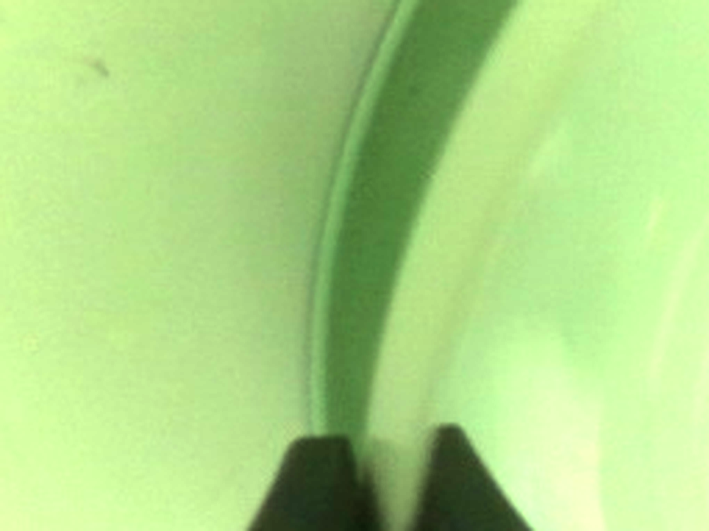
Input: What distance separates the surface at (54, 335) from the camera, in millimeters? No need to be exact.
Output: 148 millimetres.
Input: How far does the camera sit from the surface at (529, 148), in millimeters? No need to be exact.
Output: Approximately 122 millimetres.
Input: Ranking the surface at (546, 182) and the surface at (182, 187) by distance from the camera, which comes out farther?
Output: The surface at (182, 187), by depth.
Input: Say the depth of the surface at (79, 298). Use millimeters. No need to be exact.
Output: It's 147 millimetres away.
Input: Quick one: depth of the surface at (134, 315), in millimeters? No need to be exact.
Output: I'd say 150 millimetres.
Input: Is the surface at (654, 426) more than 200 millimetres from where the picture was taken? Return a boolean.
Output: false
